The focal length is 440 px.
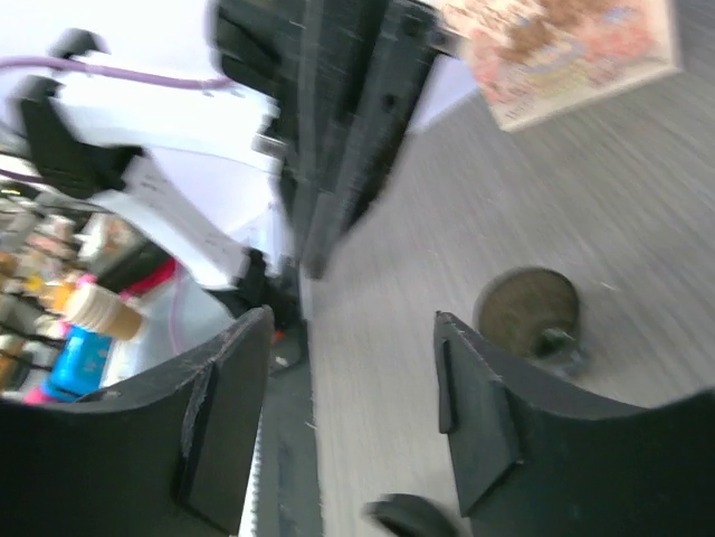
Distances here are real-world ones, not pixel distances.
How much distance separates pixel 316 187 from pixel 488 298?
0.265 metres

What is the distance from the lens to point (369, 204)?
239 millimetres

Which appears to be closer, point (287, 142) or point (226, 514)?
point (226, 514)

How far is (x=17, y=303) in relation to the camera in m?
2.856

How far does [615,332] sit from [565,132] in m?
0.285

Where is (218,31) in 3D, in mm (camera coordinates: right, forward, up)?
(-86, 264, 143)

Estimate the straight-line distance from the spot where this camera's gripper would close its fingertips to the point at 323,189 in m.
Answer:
0.061

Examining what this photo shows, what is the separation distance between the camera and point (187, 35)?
0.644 metres

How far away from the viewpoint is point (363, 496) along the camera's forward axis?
18.40 inches

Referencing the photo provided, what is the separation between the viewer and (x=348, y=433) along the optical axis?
20.52 inches

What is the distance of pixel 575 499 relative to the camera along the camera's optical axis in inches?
2.29

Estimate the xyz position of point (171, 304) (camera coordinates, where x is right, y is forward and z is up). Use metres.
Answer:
(-0.424, 0.984, -0.083)

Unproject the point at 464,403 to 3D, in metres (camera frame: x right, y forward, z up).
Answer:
(0.025, 0.106, -0.033)

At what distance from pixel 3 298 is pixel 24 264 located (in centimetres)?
26.2

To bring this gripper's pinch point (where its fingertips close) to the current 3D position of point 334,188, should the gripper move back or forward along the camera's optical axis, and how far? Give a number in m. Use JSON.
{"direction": "forward", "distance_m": 0.033}

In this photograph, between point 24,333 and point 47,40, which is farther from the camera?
point 24,333

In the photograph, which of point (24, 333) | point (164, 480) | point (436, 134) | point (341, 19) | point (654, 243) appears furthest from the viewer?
point (24, 333)

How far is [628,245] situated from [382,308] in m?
0.296

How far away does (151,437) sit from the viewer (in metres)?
0.064

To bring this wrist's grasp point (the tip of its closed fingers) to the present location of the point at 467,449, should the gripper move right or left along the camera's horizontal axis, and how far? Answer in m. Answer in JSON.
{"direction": "right", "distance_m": 0.028}

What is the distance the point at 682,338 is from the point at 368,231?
436mm

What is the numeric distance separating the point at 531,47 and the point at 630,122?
0.147 meters

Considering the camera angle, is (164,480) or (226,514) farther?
(226,514)

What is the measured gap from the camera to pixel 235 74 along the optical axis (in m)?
0.295

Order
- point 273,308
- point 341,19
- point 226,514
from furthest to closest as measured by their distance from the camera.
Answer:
point 273,308
point 341,19
point 226,514

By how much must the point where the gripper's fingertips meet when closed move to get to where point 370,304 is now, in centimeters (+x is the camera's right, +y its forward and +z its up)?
(1.8, 46.0, -3.3)

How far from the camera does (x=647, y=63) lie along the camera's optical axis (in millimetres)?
511
